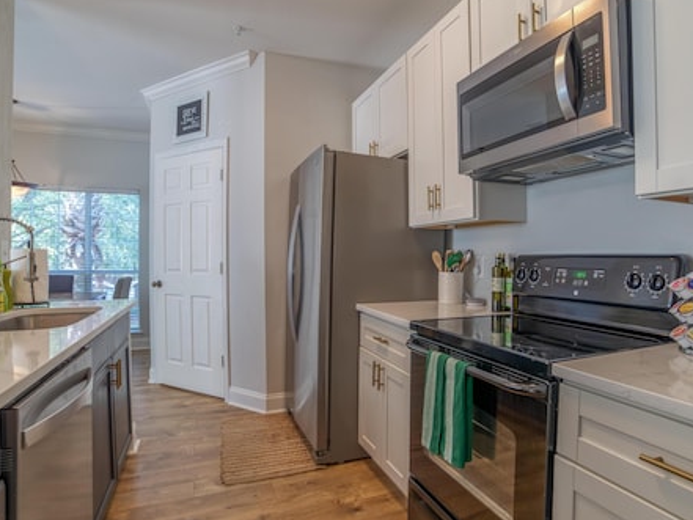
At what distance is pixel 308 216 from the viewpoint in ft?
8.50

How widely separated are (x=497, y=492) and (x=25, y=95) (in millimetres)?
5301

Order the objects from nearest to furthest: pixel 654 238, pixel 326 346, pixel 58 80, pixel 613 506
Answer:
pixel 613 506, pixel 654 238, pixel 326 346, pixel 58 80

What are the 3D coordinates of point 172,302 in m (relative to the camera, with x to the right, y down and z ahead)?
(-1.56, 0.39, 4.02)

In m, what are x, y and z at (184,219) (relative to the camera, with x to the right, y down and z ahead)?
(-1.42, -0.36, 3.94)

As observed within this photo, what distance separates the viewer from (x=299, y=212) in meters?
2.80

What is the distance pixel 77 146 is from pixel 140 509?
492 centimetres

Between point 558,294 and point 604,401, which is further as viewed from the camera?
point 558,294

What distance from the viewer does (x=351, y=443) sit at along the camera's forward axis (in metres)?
2.44

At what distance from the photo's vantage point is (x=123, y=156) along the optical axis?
572 cm

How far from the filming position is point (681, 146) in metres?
1.10

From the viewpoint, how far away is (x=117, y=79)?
3960 millimetres

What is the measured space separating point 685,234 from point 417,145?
1.39m

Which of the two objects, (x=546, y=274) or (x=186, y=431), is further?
(x=186, y=431)

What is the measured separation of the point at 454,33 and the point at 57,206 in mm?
5337

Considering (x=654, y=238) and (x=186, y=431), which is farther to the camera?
(x=186, y=431)

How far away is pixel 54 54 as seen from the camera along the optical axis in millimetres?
3510

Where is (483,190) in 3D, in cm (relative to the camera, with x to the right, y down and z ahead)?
(65, -33, 197)

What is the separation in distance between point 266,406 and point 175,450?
0.77 meters

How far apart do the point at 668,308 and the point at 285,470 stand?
2022 mm

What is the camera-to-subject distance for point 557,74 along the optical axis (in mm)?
1303

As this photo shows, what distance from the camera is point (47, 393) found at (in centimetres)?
120

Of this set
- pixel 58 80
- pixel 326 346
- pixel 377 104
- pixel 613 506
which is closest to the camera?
pixel 613 506
